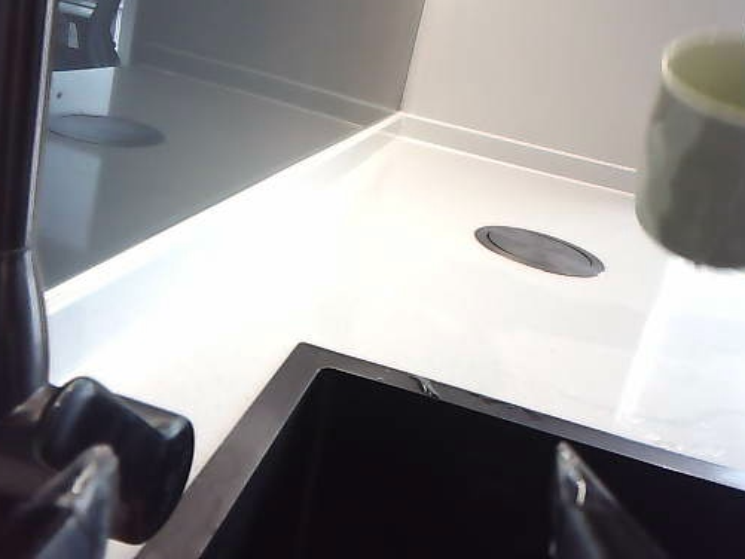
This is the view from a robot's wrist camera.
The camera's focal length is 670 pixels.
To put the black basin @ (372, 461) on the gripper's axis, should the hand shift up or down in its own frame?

It's down in the gripper's frame.

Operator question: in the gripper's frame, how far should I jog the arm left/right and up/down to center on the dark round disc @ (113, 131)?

Shift 17.4 centimeters left and 8.9 centimeters down.

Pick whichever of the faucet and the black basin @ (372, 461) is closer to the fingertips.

It would be the faucet.

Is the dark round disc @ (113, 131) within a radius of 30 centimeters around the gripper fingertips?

Nope.

